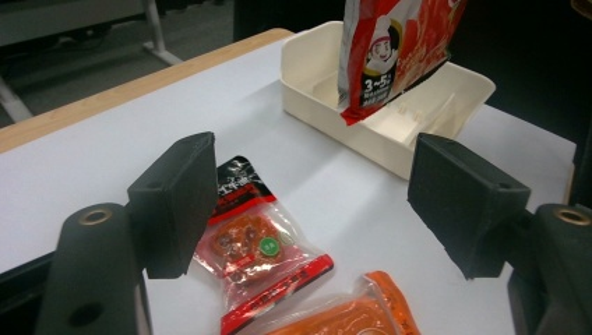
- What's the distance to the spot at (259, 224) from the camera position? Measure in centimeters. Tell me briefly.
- Looking through the camera, the spot at (259, 224) is about 27.5 centimeters away.
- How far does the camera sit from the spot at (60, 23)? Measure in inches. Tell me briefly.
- In camera coordinates, the spot at (60, 23) has a depth of 54.5 inches.
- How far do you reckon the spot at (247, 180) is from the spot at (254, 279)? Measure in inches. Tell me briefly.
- The distance separating the spot at (247, 180) and the spot at (254, 279) is roughly 4.5 inches.
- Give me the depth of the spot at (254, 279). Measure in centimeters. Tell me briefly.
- From where the picture was taken, the spot at (254, 279) is about 24.1 centimeters away.
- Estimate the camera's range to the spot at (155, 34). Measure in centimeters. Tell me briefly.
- From the viewpoint of this photo, the spot at (155, 34) is 163.8 centimeters away.
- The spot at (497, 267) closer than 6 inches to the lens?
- yes
